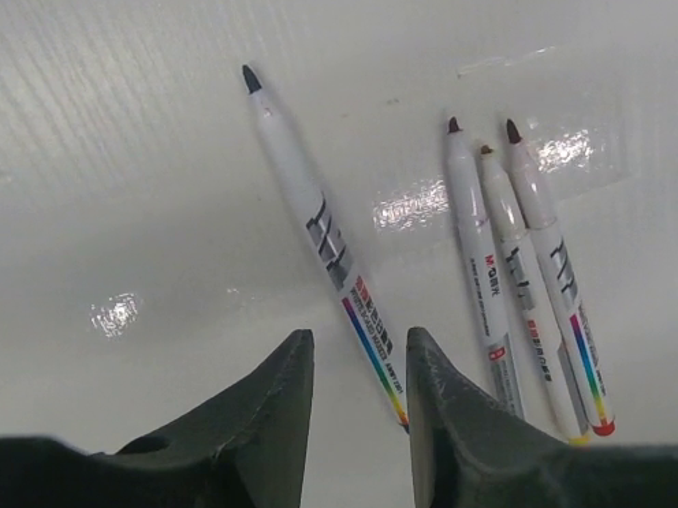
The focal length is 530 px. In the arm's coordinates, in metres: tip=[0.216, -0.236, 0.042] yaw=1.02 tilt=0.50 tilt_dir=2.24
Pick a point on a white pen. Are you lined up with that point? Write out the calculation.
White pen: pixel (302, 190)
Where the gripper would land: (348, 298)
Offset right in the picture ≈ -0.013 m
Offset up in the picture ≈ 0.036 m
Picture right, in the arm's axes = (cos(yaw), sin(yaw)) = (cos(1.02), sin(1.02)) = (0.523, 0.852)
Picture up, in the arm's axes = (-sin(yaw), cos(yaw)) = (-0.852, 0.523)
Move = offset right × picture right + offset up × picture up = -0.013 × (0.523, 0.852) + 0.036 × (-0.852, 0.523) = (-0.037, 0.008) m
Goal = tip + move = (0.216, -0.236) + (-0.037, 0.008) = (0.179, -0.228) m
Length of the move = √((-0.037)² + 0.008²) = 0.038 m
Lined up (within 0.02 m)? 0.038 ≥ 0.02, so no
